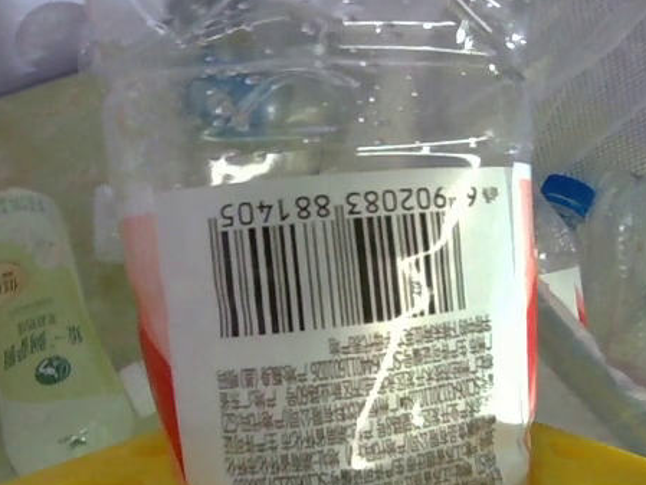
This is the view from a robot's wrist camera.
> Quick one: depth of the spot at column 314, row 107?
[a] 113 mm [b] 63 mm
b
> How far would I have to move to get from the spot at column 10, row 423 to the spot at column 643, row 82 in a straight line?
[a] 193 mm [b] 373 mm
b
> What is the distance between the spot at column 455, row 298 and the spot at column 603, row 383, measured point to point?
[a] 132 mm [b] 229 mm [c] 400 mm [d] 75 mm
d
> please estimate depth for the spot at column 10, row 423
[a] 303 mm [b] 214 mm [c] 106 mm [d] 151 mm
a
